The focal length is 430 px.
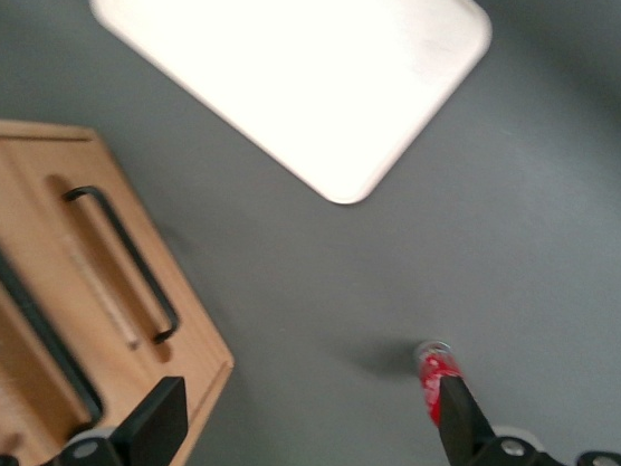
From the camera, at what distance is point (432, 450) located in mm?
593

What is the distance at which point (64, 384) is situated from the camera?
307mm

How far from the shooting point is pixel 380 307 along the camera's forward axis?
553mm

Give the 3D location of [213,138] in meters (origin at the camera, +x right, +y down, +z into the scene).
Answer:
(-0.115, -0.113, 0.522)

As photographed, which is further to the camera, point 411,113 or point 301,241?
point 301,241

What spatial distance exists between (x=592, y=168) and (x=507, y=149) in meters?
0.106

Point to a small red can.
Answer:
(435, 376)

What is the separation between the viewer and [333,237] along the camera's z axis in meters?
0.538

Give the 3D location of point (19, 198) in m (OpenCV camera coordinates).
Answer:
(-0.237, -0.028, 0.362)

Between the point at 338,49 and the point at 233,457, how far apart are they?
0.565m

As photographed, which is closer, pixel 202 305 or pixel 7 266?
pixel 7 266

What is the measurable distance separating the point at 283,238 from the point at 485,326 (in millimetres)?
287

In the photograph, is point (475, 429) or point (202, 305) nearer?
point (475, 429)

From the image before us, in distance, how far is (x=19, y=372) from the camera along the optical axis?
0.927 feet

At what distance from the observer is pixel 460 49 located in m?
0.479

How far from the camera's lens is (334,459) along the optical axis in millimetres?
607

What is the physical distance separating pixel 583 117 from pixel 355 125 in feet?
0.877

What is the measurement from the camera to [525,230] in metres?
0.518
